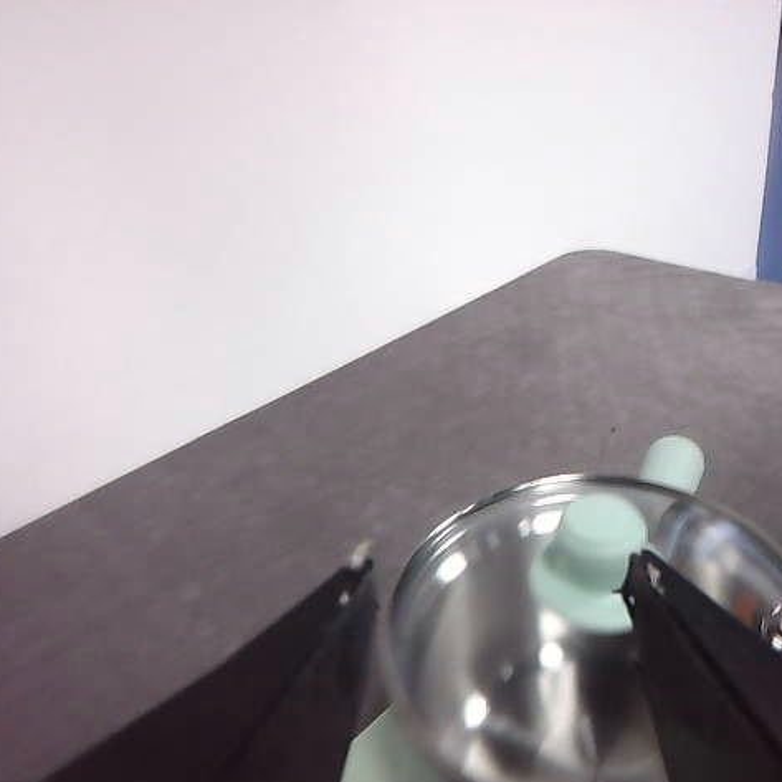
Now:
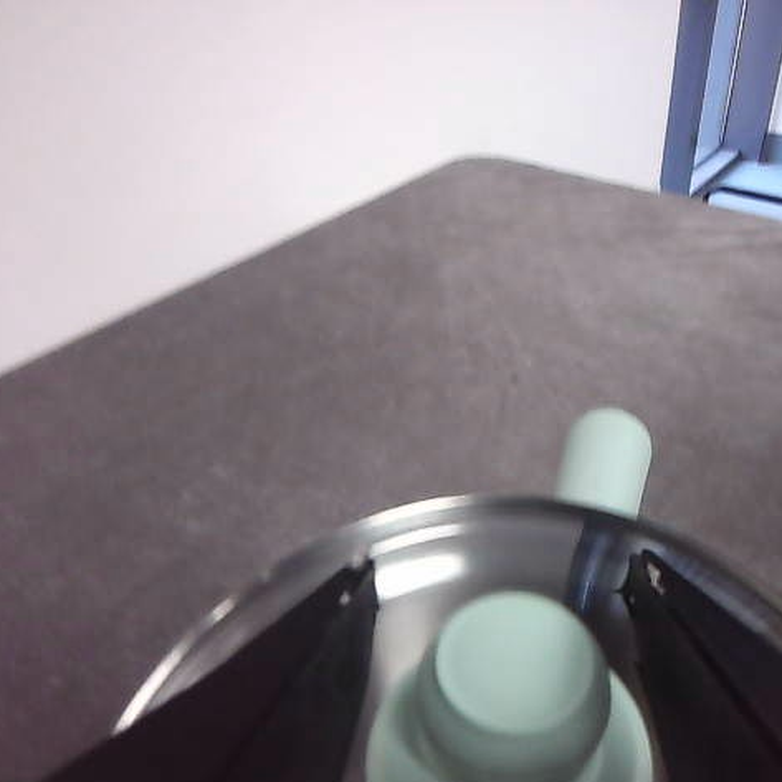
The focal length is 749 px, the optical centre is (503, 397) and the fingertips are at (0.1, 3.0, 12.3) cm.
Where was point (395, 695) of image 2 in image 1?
[544, 549]
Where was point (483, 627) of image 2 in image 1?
[592, 505]
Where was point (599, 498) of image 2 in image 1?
[663, 482]
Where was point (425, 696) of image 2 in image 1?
[562, 537]
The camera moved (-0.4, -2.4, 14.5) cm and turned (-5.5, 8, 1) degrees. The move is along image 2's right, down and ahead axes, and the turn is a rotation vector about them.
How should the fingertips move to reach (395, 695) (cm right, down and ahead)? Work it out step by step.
Match in image 1: (544, 549)
Lens distortion: small
Without the rotation = (544, 549) rotated by (5.5, -8, -1) degrees = (441, 476)
Parallax in y = 476 − 695 = -219 px
Pixels from centre = 476 − 397 = 79 px
Depth = (focal length × move down − pixels from centre × move ahead) / parallax = (749 × (-2.4) − 79 × 14.5) / (-219) = (-1797.6 − 1145.5) / (-219) = -2943.1 / (-219) = 13.4 cm
Right of the camera = (x − centre x) × depth / focal length = (395 − 503) × 13.4 / 749 = -1.9 cm
Down from the camera = (y − centre y) × depth / focal length = (695 − 397) × 13.4 / 749 = 5.3 cm
Offset = (right, down, depth) − fingertips = (-1.9, 5.3, 13.4) − (0.1, 3.0, 12.3) = (-2.0, 2.3, 1.1) cm
Between the fingers? no
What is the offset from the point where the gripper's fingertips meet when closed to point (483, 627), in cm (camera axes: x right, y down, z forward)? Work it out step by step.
Match in image 1: (592, 505)
Lens distortion: small
Without the rotation = (592, 505) rotated by (5.5, -8, -1) degrees = (488, 431)
Parallax in y = 431 − 627 = -196 px
Pixels from centre = 431 − 397 = 34 px
Depth = (focal length × move down − pixels from centre × move ahead) / parallax = (749 × (-2.4) − 34 × 14.5) / (-196) = (-1797.6 − 493) / (-196) = -2290.6 / (-196) = 11.7 cm
Right of the camera = (x − centre x) × depth / focal length = (483 − 503) × 11.7 / 749 = -0.3 cm
Down from the camera = (y − centre y) × depth / focal length = (627 − 397) × 11.7 / 749 = 3.6 cm
Offset = (right, down, depth) − fingertips = (-0.3, 3.6, 11.7) − (0.1, 3.0, 12.3) = (-0.4, 0.6, -0.6) cm
Between the fingers? yes
